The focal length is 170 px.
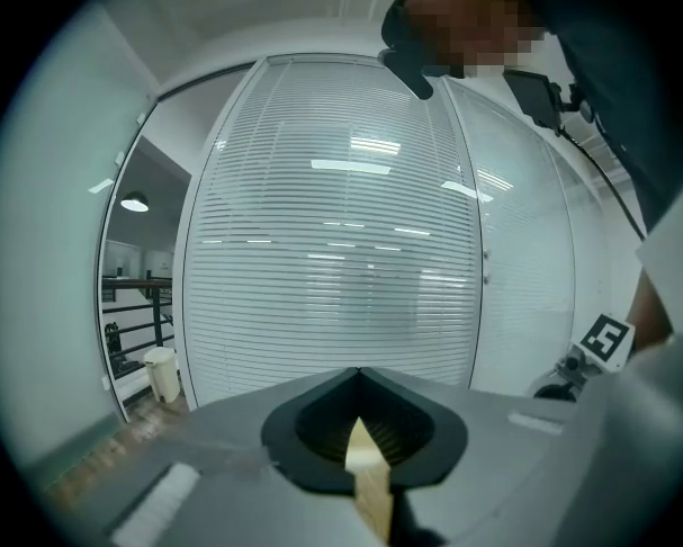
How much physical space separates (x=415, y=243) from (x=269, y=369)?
603 millimetres

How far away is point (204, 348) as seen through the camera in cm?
44.0

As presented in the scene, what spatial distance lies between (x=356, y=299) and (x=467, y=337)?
17.70 inches

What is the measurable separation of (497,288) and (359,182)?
2.190 feet

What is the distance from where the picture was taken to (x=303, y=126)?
0.504 m

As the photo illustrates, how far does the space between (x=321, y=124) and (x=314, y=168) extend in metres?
0.208

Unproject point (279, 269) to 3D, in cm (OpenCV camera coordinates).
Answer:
(-18.0, -1.2, 47.9)

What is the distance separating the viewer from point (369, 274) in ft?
1.624

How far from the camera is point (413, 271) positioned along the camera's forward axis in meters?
0.503

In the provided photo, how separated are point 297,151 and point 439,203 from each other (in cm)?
51.9

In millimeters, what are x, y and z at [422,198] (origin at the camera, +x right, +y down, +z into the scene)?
(273, -258, 517)

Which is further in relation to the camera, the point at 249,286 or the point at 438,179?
the point at 438,179

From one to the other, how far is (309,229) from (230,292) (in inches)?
12.10

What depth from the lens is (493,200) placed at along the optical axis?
544 millimetres

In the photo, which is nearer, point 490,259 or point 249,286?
point 249,286

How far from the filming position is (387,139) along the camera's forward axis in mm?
522

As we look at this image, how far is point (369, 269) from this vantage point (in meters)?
0.496

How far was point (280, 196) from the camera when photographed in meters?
0.489

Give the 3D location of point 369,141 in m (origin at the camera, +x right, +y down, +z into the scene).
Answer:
(0.095, -0.473, 0.515)

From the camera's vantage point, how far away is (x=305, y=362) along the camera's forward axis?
1.528 feet
